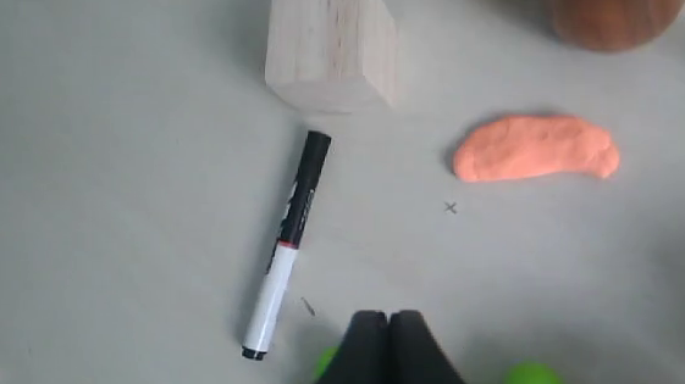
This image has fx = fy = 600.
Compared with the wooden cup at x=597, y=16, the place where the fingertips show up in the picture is lower.
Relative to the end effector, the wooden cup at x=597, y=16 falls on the right.
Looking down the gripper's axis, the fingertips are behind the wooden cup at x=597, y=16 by 20 cm.
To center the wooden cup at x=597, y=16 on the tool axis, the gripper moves 11 cm to the right and 5 cm up.
